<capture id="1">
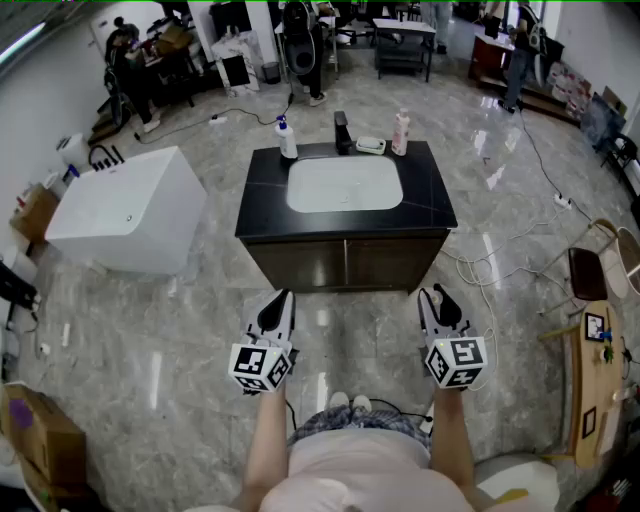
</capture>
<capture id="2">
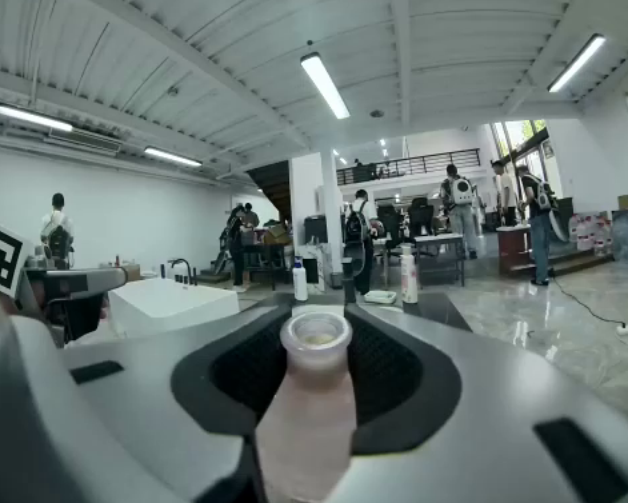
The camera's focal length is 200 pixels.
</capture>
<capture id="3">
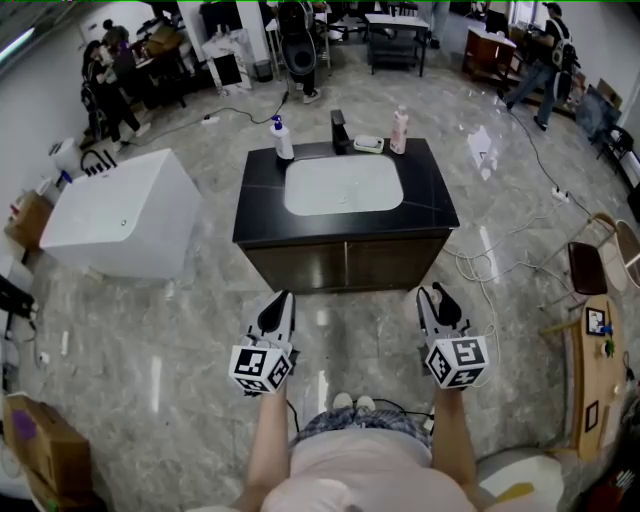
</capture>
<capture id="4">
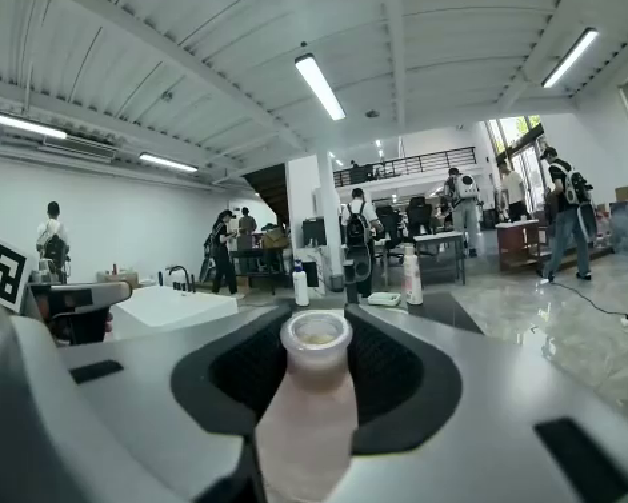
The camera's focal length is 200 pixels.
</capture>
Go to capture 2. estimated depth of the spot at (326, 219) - 4.21 meters
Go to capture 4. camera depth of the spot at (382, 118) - 3.18 meters
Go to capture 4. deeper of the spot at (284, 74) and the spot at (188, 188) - the spot at (188, 188)
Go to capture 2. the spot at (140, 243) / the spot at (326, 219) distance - 4.57 meters
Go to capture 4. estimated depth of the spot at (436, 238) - 3.05 meters
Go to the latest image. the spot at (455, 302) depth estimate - 0.71 meters
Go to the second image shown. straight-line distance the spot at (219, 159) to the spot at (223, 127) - 1.45 meters
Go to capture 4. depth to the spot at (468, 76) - 1.82 meters
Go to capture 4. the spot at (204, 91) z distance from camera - 1.97 meters
